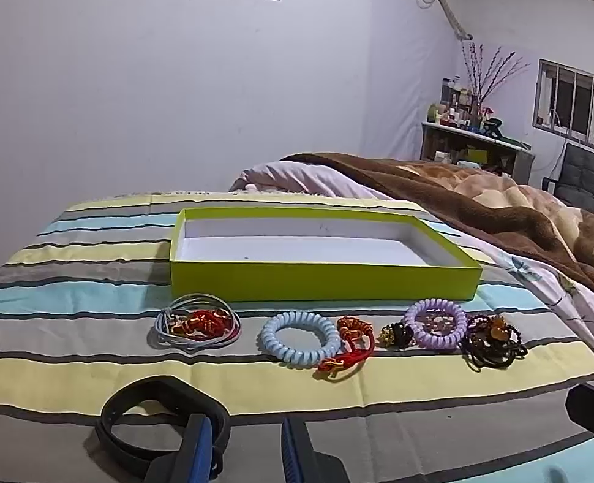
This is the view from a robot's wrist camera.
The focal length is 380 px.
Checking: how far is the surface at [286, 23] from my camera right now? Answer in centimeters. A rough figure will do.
156 centimeters
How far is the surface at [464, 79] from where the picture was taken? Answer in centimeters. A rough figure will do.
254 centimeters
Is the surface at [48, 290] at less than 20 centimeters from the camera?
no
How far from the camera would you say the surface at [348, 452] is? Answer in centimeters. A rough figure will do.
16 centimeters
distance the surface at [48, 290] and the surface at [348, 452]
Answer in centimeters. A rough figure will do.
28 centimeters
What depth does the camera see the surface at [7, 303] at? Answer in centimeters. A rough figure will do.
25 centimeters
